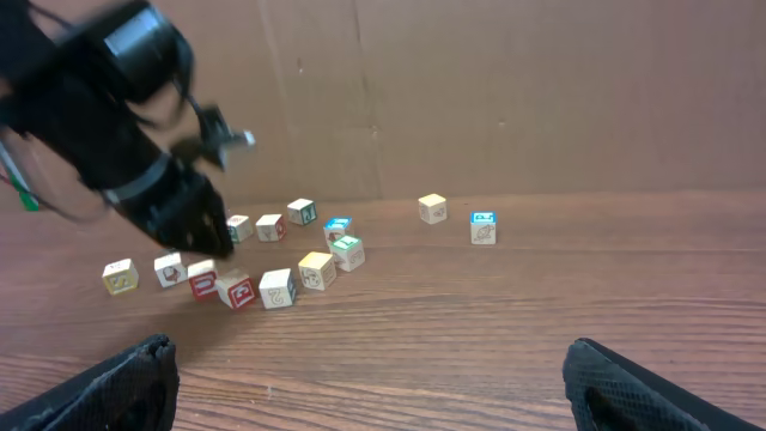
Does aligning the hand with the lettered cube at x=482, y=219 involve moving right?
Yes.

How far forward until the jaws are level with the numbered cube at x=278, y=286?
I'd say 26.8 centimeters.

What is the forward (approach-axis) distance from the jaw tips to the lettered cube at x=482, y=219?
That'd be 35.9 centimeters.

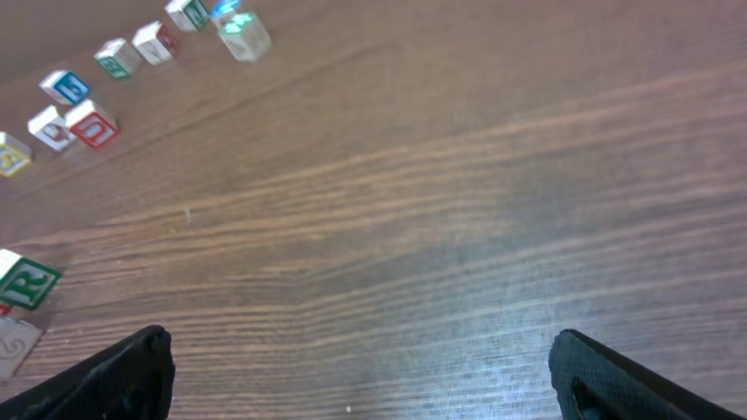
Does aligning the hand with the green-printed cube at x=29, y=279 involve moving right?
No.

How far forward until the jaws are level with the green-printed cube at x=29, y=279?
I'd say 14.3 centimeters.

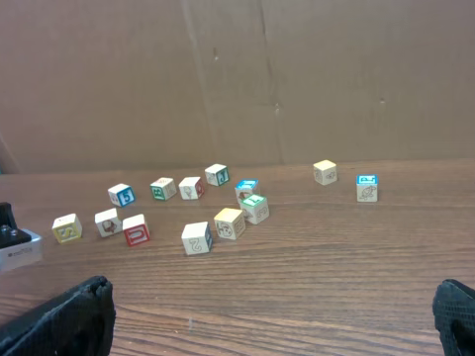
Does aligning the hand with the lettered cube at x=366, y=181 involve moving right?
Yes.

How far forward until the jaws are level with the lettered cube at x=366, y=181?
I'd say 35.9 centimeters.

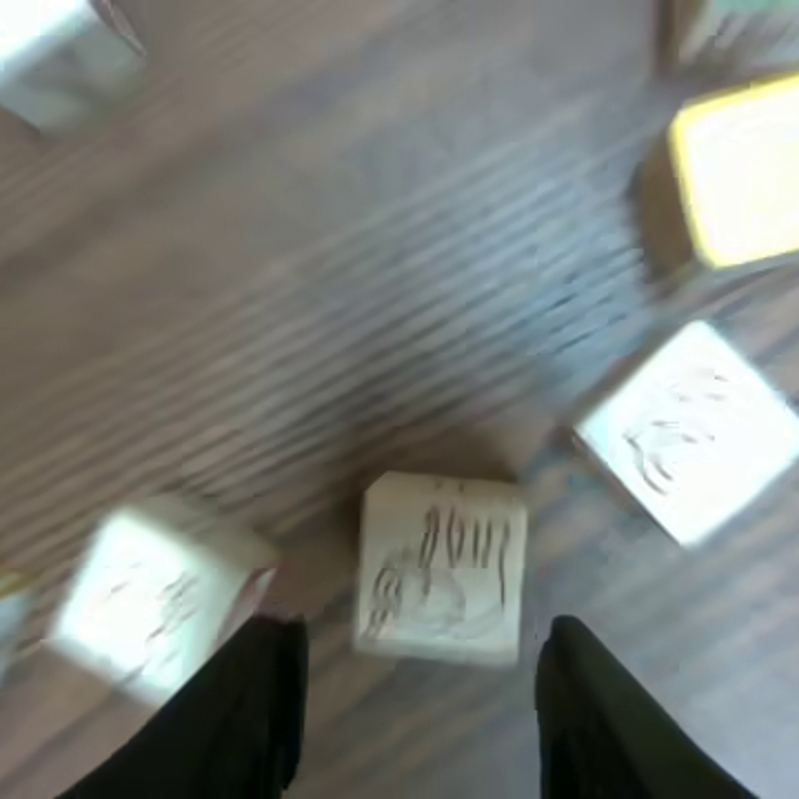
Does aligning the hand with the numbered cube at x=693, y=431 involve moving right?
Yes.

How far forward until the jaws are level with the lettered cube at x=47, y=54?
I'd say 9.6 centimeters.

